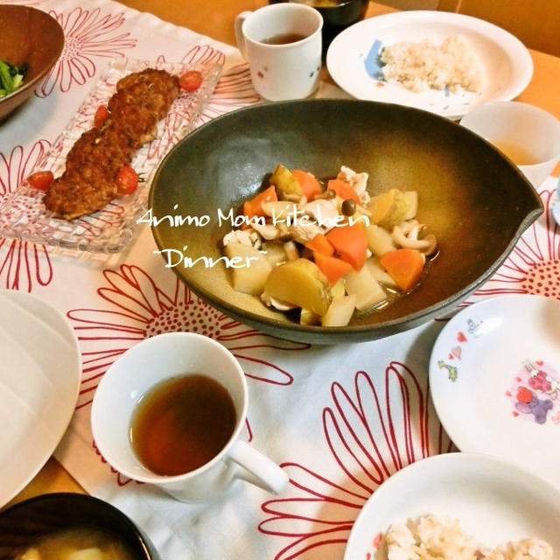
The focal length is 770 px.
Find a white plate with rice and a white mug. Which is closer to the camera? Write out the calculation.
White plate with rice: at (437, 59), depth ≈ 66.2 cm
White mug: at (157, 371), depth ≈ 44.6 cm
Depths: 44.6 < 66.2
Closer: white mug
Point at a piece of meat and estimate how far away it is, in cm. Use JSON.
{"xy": [112, 143], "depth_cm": 61.3}
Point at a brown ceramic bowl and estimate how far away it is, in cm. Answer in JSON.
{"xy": [362, 144], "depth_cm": 55.8}
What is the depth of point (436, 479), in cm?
42.2
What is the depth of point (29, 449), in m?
0.451
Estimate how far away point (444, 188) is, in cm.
53.4
